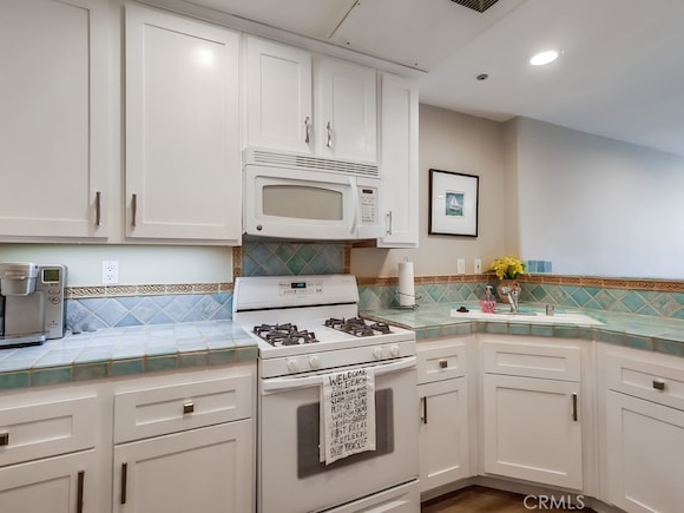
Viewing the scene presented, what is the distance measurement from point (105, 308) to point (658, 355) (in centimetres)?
248

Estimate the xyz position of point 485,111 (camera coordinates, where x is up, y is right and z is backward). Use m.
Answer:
(1.13, 1.11, -2.74)

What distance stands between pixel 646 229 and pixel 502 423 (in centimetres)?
319

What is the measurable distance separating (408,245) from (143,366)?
4.98 feet

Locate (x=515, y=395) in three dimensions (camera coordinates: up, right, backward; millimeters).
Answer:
(-733, 915, -1863)

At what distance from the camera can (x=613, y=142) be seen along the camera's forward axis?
3.45 m

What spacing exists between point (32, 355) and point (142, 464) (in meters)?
0.54

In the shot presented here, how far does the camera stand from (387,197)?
2062 millimetres

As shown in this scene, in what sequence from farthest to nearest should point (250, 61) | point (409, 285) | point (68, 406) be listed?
point (409, 285) → point (250, 61) → point (68, 406)

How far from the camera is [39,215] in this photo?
4.30 feet

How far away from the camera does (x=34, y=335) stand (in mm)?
1349

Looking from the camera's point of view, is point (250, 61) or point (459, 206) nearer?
point (250, 61)

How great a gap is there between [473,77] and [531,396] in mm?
1932

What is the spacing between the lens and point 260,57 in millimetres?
1710

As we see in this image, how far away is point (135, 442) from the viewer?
1.19m

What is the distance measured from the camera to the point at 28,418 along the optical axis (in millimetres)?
1067

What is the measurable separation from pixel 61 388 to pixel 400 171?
1.86 m

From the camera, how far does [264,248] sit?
79.0 inches

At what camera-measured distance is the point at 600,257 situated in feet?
10.8

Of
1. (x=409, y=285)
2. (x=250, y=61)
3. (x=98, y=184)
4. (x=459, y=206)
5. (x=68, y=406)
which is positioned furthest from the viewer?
(x=459, y=206)

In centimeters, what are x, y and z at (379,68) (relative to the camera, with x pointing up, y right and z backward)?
(110, 22, -205)

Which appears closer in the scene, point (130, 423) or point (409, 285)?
point (130, 423)

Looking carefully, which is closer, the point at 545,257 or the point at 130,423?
the point at 130,423
